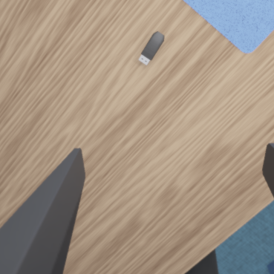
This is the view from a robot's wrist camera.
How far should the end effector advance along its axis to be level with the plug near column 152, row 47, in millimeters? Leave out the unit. 269
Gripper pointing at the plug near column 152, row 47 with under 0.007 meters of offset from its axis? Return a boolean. false
